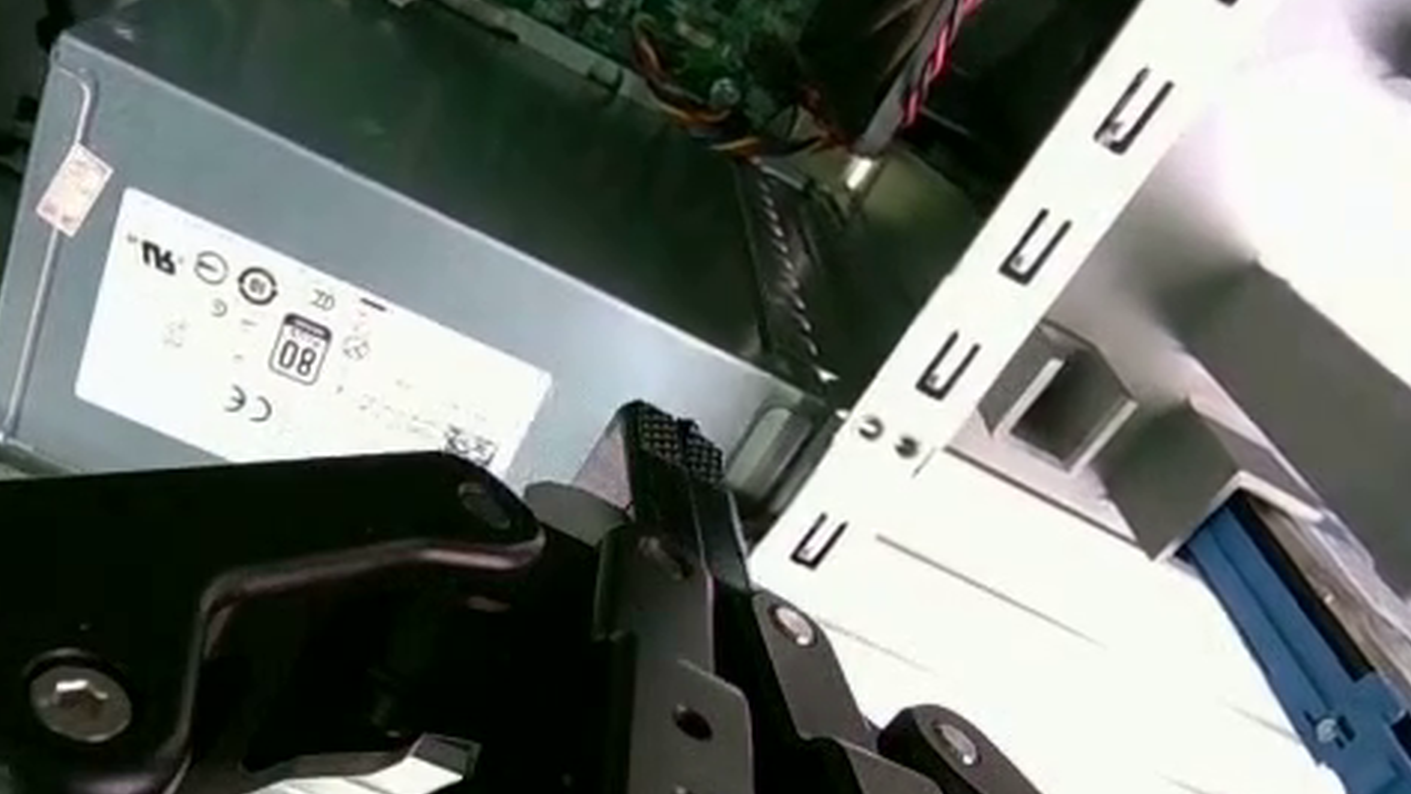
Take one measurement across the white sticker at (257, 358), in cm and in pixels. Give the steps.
Physical size ≈ 7.7 cm
Opposite edges: (100, 290), (507, 467)
Size in the image = √((507 − 100)² + (467 − 290)²) = 444 px
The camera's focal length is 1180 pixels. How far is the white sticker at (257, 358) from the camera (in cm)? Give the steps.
Depth = focal length × physical size ÷ size in the image = 1180 × 7.7 ÷ 444 = 20.5 cm
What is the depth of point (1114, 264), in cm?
34.7
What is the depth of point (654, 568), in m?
0.121
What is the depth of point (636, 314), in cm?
20.2
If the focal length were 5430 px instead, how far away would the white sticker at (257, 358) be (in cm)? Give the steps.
Depth = focal length × physical size ÷ size in the image = 5430 × 7.7 ÷ 444 = 94.2 cm
